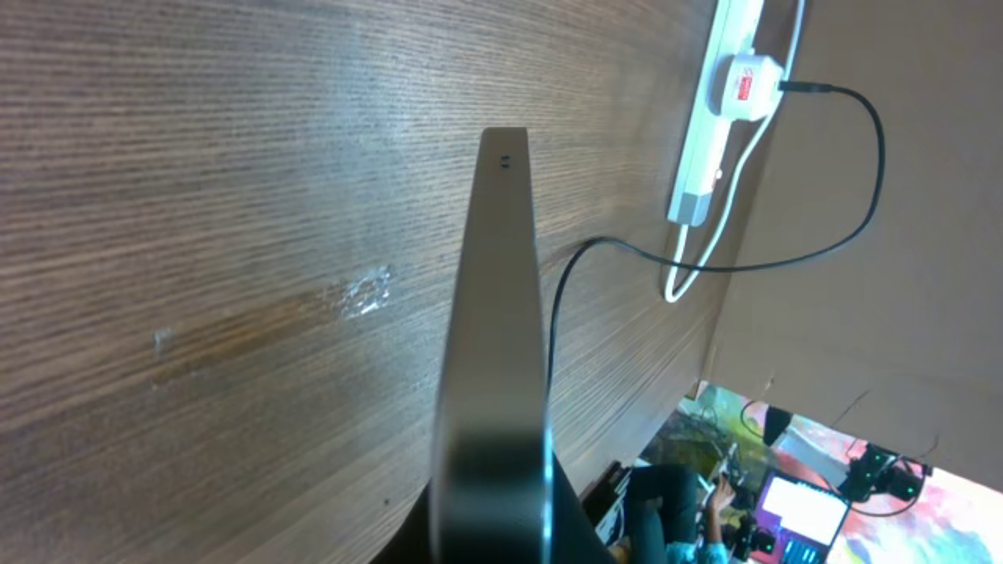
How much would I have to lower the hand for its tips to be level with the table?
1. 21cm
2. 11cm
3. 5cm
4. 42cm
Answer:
2. 11cm
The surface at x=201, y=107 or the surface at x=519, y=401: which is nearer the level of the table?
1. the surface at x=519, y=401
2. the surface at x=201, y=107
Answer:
2. the surface at x=201, y=107
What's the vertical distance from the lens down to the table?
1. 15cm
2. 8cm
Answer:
1. 15cm
